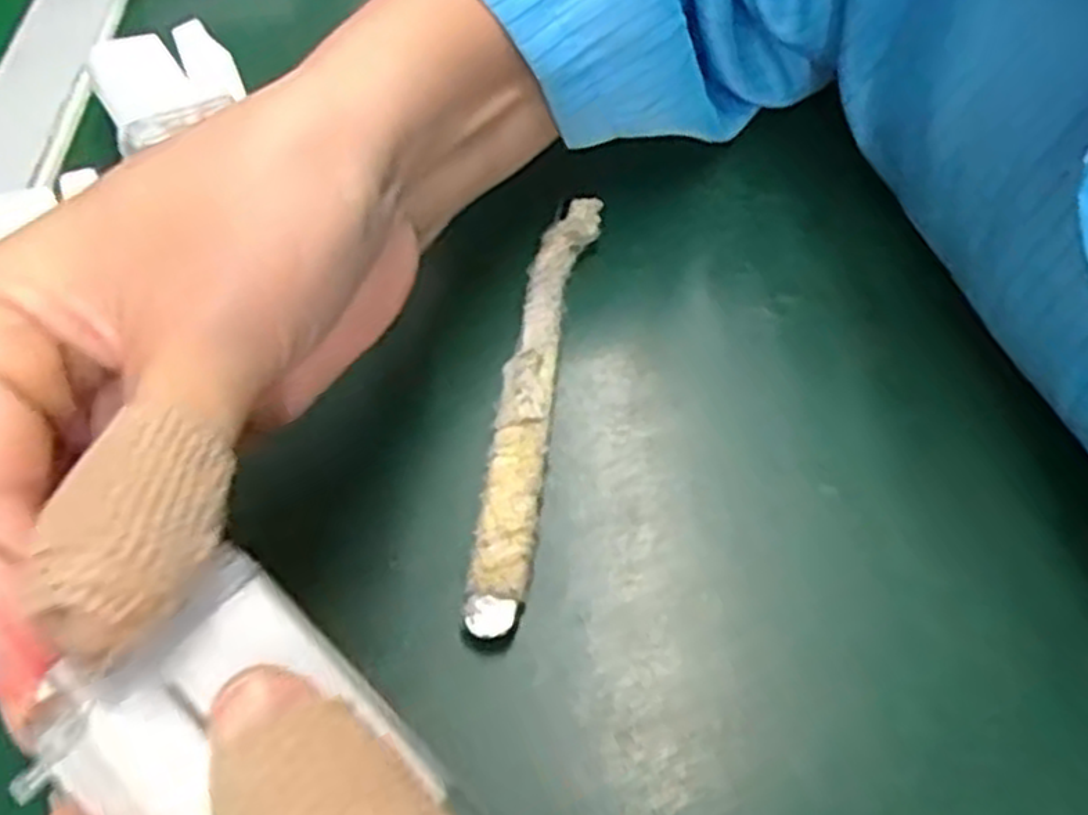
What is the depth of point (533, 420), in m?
0.233
